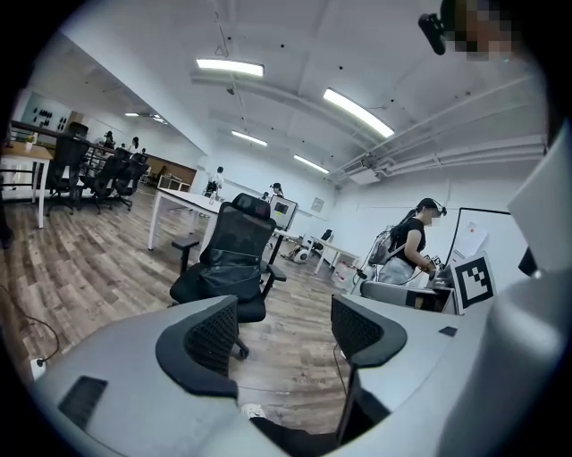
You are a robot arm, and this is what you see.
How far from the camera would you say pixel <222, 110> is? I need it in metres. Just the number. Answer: 3.33
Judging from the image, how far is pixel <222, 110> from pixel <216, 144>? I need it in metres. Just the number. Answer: 1.73
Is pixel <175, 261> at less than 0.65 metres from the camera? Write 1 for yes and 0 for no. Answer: 0
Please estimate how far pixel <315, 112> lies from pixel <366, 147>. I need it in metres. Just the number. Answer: 1.52
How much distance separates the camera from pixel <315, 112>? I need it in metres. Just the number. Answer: 2.55
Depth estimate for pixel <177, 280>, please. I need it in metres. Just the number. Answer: 0.55
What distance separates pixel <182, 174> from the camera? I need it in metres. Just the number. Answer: 4.44
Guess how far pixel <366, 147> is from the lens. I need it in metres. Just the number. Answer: 2.79
